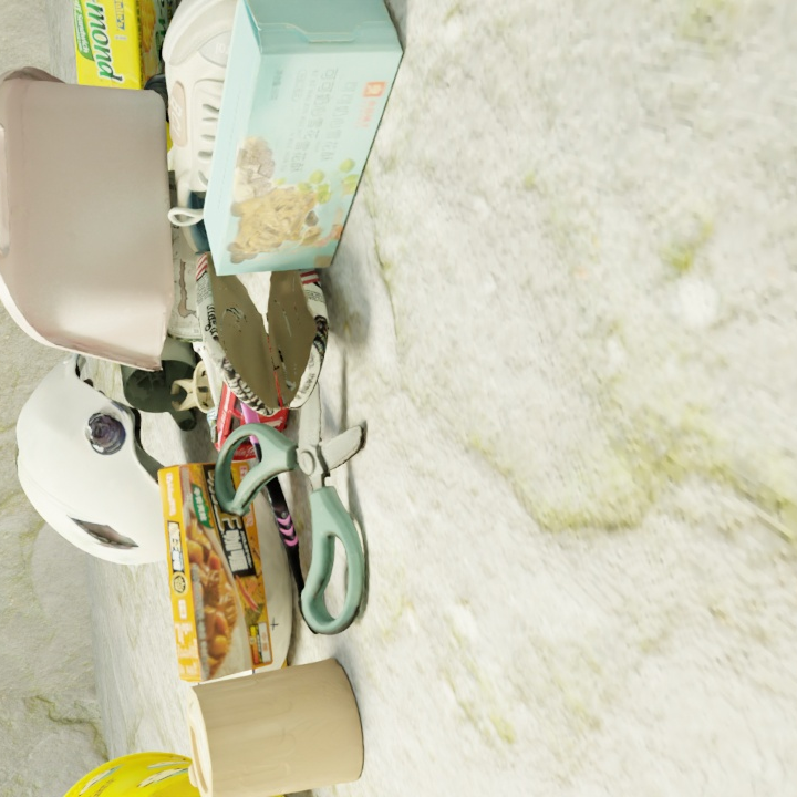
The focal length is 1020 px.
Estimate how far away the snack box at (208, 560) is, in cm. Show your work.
Endpoints: (203, 464), (226, 676)
Actual size ≈ 15.6 cm
Size in pixels = √((226 − 203)² + (676 − 464)²) = 213 px
Distance from the camera = focal length × actual size ÷ size in pixels = 1020 × 15.6 ÷ 213 = 74.7 cm
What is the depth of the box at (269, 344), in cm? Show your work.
Endpoints: (272, 273), (271, 414)
Actual size ≈ 9.0 cm
Size in pixels = √((272 − 271)² + (414 − 273)²) = 141 px
Distance from the camera = focal length × actual size ÷ size in pixels = 1020 × 9.0 ÷ 141 = 65.1 cm
